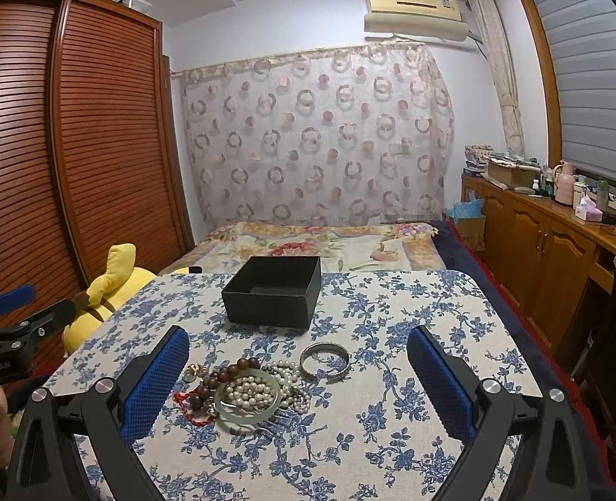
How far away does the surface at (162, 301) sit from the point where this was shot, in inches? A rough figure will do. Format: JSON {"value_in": 18}
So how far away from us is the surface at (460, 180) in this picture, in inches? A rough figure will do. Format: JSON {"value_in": 80}
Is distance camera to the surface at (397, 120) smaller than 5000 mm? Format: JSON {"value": true}
